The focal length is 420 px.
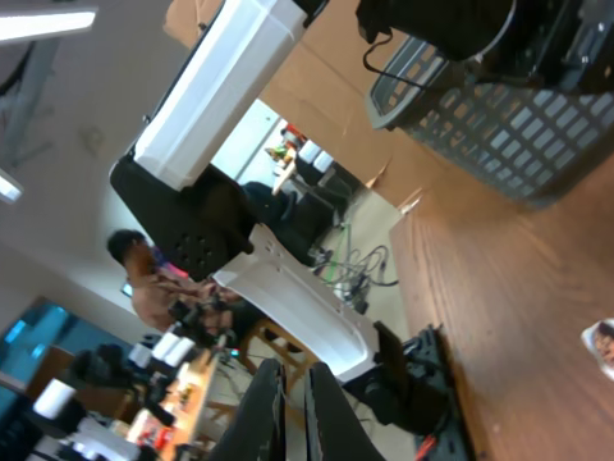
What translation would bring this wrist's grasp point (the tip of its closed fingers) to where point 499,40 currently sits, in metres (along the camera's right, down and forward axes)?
(0.136, -0.169, 0.195)

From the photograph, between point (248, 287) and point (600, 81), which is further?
point (248, 287)

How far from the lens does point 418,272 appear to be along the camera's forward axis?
799 millimetres

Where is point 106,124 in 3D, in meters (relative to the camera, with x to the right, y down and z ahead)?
(-1.624, -0.857, 3.346)

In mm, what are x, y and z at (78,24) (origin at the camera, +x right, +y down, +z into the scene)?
(-1474, -1326, 2647)

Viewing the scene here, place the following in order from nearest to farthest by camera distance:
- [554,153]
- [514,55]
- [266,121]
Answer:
[514,55] → [554,153] → [266,121]

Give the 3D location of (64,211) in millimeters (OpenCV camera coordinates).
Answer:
(-2163, -166, 3679)

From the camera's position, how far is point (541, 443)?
415mm

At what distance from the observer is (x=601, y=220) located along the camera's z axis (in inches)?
20.08

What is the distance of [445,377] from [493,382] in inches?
2.57

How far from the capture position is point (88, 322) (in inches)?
165.05

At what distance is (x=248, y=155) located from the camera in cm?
462.0

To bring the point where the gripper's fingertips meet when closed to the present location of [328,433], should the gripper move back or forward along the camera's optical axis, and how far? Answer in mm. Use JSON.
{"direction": "back", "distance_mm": 34}

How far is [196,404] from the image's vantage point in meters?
1.597

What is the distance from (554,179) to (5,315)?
4.733 meters

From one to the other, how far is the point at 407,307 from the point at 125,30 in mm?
3154

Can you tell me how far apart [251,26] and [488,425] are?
48.5cm

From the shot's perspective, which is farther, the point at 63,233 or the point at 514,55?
the point at 63,233

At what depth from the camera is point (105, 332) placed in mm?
4241

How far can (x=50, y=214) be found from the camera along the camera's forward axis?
3.694 meters

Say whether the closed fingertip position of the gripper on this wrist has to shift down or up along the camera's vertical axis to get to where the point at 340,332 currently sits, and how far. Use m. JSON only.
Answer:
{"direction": "down", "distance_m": 0.075}

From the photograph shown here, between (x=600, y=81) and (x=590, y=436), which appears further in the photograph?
(x=590, y=436)

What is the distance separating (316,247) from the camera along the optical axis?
437.9 cm

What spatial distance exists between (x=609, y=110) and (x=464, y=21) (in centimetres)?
36.2

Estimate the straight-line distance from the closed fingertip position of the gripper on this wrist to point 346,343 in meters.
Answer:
0.368

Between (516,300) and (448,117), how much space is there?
0.851 feet

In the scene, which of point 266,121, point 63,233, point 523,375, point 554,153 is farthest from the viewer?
point 266,121
